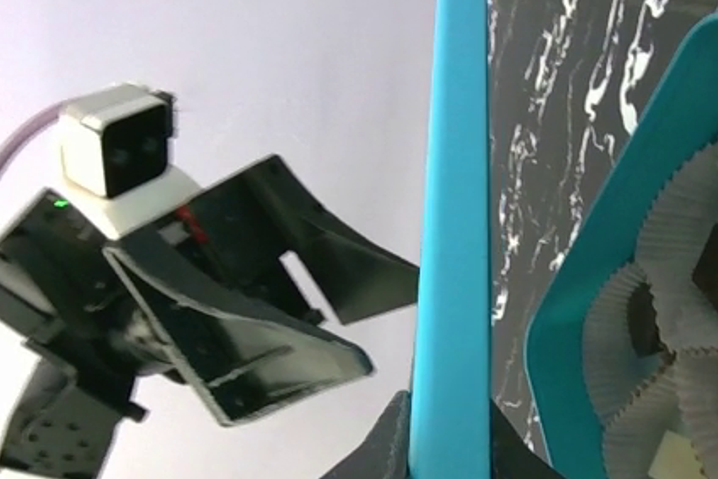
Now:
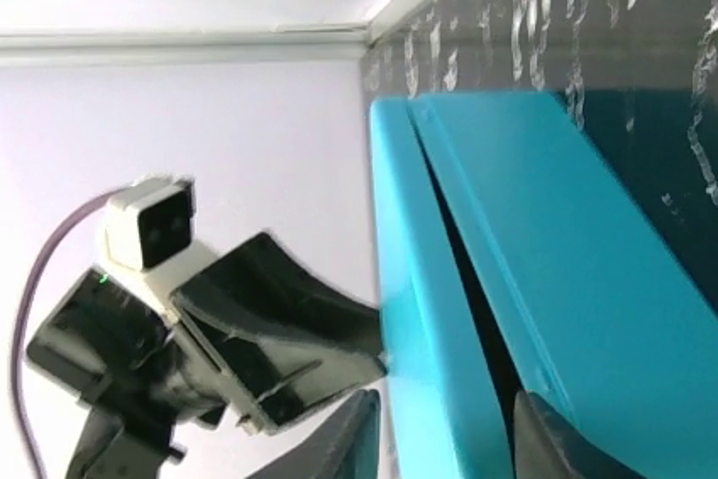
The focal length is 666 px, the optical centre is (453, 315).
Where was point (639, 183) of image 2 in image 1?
out of view
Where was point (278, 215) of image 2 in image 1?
[335, 126]
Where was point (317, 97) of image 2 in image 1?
[403, 1]
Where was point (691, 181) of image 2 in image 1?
out of view
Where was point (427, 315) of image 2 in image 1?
moved
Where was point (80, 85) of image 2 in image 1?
out of view
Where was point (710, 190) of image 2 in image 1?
out of view
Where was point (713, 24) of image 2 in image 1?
out of view
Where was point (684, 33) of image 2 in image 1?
out of view
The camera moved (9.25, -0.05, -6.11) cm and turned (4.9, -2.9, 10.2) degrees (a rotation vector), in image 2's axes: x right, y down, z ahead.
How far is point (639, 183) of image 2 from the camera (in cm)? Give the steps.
In image 1: out of view, so can't triangulate
Depth ≈ 20.9 cm
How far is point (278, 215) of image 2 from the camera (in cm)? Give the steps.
In image 1: (335, 126)
Lens distortion: small
With the camera's turn undone = (335, 126) rotated by (-4.9, 2.9, -10.2) degrees = (346, 207)
Disparity in x = 346 − 278 = 68 px
Pixels from centre = 346 − 453 = -107 px
Depth = (focal length × move right − pixels from centre × move ahead) / disparity = (666 × 9.25 − (-107) × (-6.11)) / 68 = (6160.5 − 653.77) / 68 = 5506.73 / 68 = 81.0 cm
